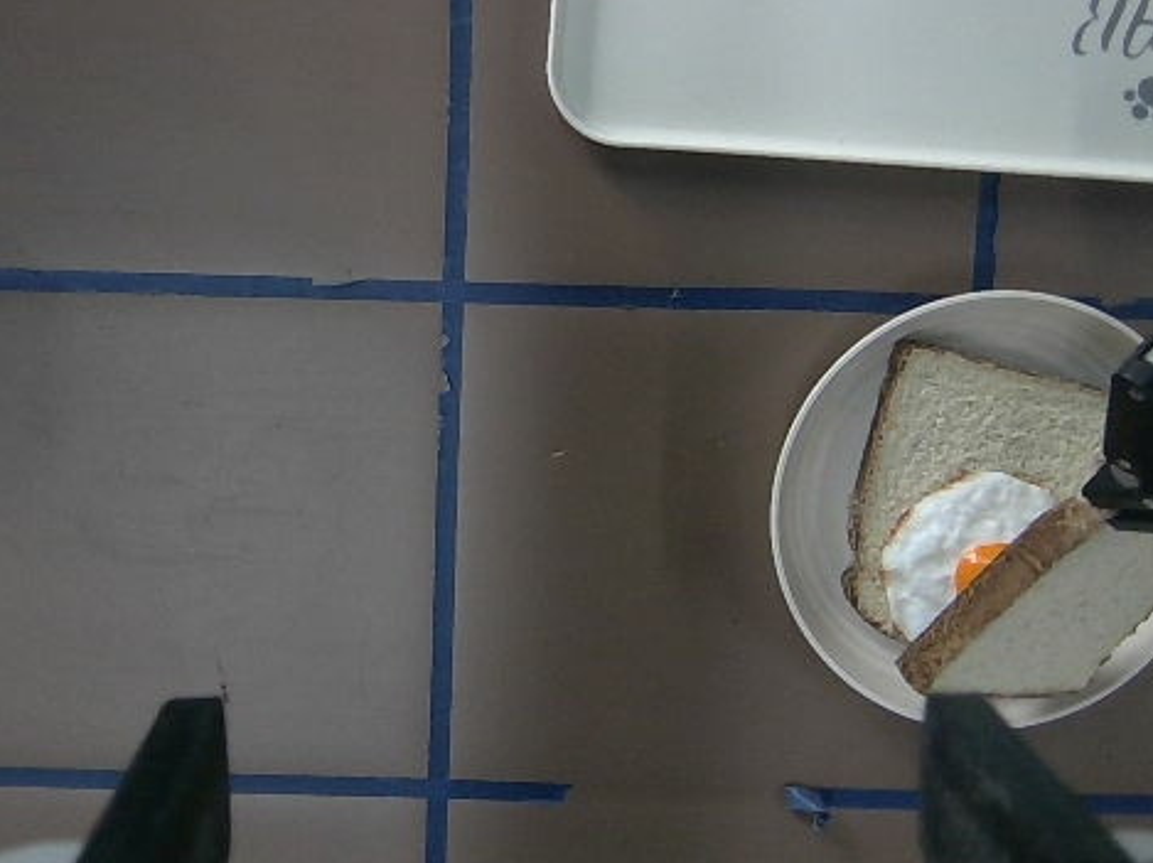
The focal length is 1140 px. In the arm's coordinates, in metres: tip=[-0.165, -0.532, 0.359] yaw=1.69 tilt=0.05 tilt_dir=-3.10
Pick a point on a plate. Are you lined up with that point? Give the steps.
Plate: pixel (1028, 330)
Spot straight below the gripper: (507, 394)
Offset right in the picture: about 0.232 m
Offset up in the picture: about 0.025 m
Picture right, in the arm's axes = (cos(yaw), sin(yaw)) = (cos(1.69), sin(1.69)) = (-0.119, 0.993)
Picture up, in the arm's axes = (-sin(yaw), cos(yaw)) = (-0.993, -0.119)
Move = offset right * picture right + offset up * picture up = 0.232 * (-0.119, 0.993) + 0.025 * (-0.993, -0.119) = (-0.052, 0.227) m
Target = tip + move = (-0.165, -0.532) + (-0.052, 0.227) = (-0.217, -0.305) m
Distance to move = sqrt((-0.052)^2 + 0.227^2) = 0.233 m
Lined up (within 0.02 m)? 0.233 >= 0.02, so no
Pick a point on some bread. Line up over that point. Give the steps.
Bread: pixel (1036, 625)
Spot straight below the gripper: (507, 394)
Offset right in the picture: about 0.201 m
Offset up in the picture: about -0.085 m
Picture right, in the arm's axes = (cos(yaw), sin(yaw)) = (cos(1.69), sin(1.69)) = (-0.119, 0.993)
Picture up, in the arm's axes = (-sin(yaw), cos(yaw)) = (-0.993, -0.119)
Move = offset right * picture right + offset up * picture up = 0.201 * (-0.119, 0.993) + (-0.085) * (-0.993, -0.119) = (0.060, 0.210) m
Target = tip + move = (-0.165, -0.532) + (0.060, 0.210) = (-0.105, -0.322) m
Distance to move = sqrt(0.060^2 + 0.210^2) = 0.218 m
Already lined up (within 0.02 m)? 0.218 >= 0.02, so no
